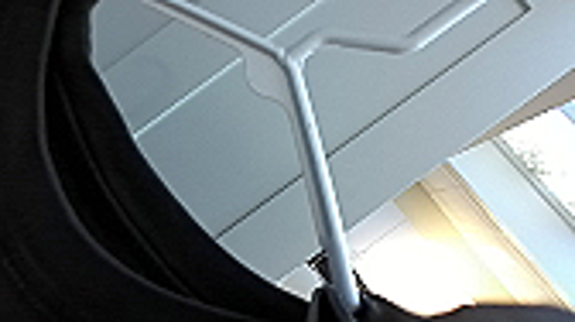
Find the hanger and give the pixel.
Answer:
(320, 179)

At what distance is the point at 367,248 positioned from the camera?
10.314 ft
